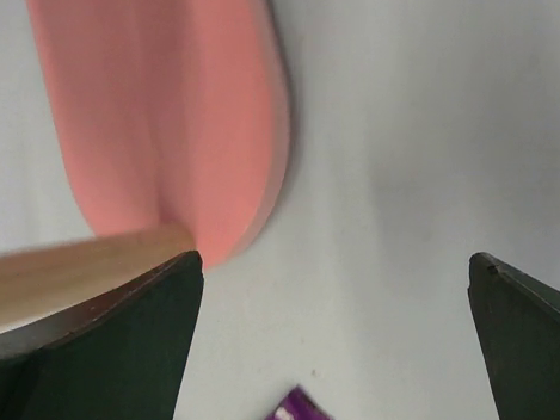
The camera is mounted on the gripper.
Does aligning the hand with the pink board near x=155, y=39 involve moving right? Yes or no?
no

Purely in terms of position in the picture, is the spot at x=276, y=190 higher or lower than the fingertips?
higher

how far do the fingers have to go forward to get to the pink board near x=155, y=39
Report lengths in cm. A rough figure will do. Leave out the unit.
16

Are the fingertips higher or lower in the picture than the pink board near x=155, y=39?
lower

